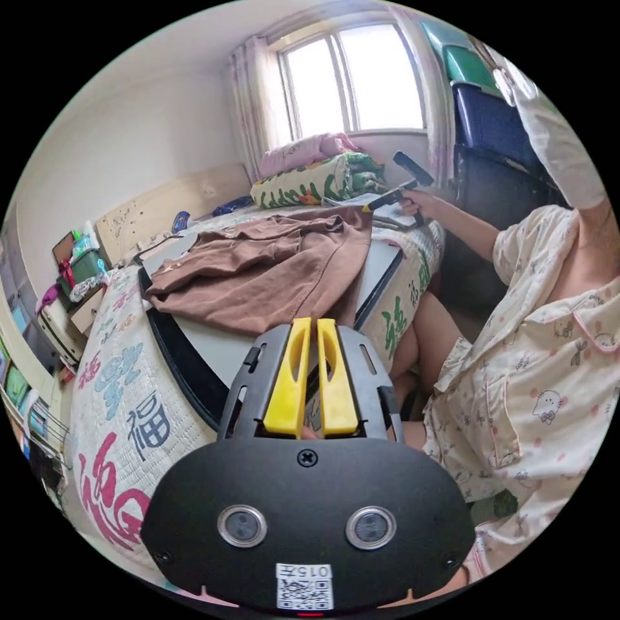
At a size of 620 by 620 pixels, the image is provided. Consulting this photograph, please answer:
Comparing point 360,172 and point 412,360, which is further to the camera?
point 360,172

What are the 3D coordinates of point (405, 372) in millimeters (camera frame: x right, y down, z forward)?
(435, 268, 775)

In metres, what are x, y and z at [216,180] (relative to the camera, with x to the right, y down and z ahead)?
(-1.576, -2.187, 2.170)

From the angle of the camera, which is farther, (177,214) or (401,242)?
(177,214)

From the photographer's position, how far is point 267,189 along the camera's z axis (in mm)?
1614

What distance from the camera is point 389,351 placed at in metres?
0.442

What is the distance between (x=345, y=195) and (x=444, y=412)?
147.1 centimetres

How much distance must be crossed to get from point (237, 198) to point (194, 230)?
1300 millimetres

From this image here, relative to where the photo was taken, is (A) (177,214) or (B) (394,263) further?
(A) (177,214)

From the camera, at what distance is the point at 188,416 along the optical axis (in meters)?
0.227

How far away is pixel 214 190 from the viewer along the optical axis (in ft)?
7.306

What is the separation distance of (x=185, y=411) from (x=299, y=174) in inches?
71.12

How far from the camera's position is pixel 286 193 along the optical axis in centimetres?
148.6

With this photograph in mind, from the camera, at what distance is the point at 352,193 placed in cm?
123.2

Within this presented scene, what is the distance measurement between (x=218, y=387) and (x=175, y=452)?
141 millimetres

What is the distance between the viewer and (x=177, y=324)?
35.6cm

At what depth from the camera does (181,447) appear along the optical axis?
19.1 cm

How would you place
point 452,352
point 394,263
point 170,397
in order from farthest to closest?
1. point 452,352
2. point 394,263
3. point 170,397

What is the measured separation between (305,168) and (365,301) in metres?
1.648

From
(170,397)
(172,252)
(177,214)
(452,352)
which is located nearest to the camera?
(170,397)

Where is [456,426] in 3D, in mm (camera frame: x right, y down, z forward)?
(408, 315, 364)

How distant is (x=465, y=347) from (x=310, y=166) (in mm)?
1719

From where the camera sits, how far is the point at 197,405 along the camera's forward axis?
0.224 metres
